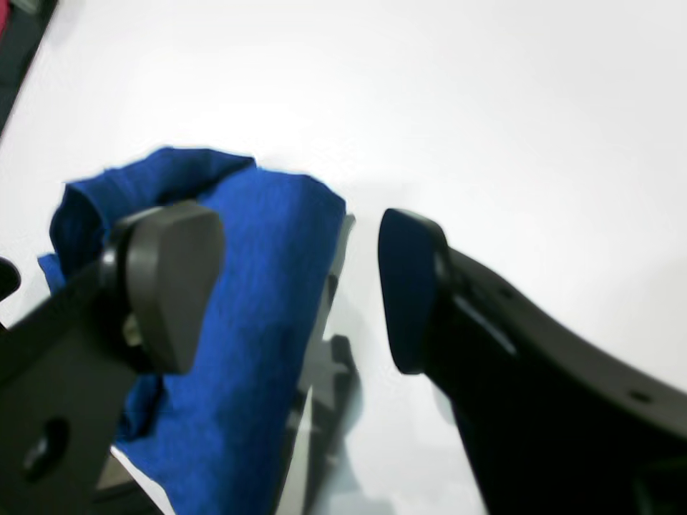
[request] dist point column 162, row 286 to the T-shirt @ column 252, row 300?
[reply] Somewhere around 105 mm.
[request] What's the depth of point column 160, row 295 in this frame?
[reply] Somewhere near 76 mm.
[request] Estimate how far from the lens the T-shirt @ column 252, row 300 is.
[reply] It's 180 mm away.
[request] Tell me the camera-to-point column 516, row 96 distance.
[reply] It's about 192 mm away.
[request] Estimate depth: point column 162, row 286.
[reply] The camera is 77 mm from point column 162, row 286.
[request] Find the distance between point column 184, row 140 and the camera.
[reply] Looks like 297 mm.
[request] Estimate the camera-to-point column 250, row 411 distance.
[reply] It's roughly 172 mm from the lens.
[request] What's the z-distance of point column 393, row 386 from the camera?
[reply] That's 185 mm.
